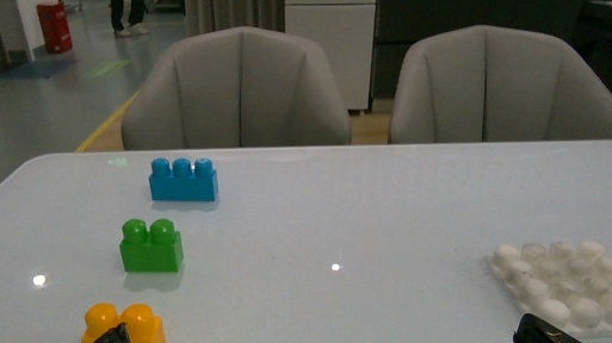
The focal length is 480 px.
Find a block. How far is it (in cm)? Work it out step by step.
Pixel: (180, 182)
Edges: (149, 179), (216, 179)
Apparent size = 216 - 149 = 67 px
Real size ~ 10.1 cm
Depth = focal length * real size / apparent size = 480 * 10.1 / 67 = 72.4 cm
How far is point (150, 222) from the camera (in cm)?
66.8
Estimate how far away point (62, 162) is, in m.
0.870
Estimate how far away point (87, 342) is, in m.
0.417
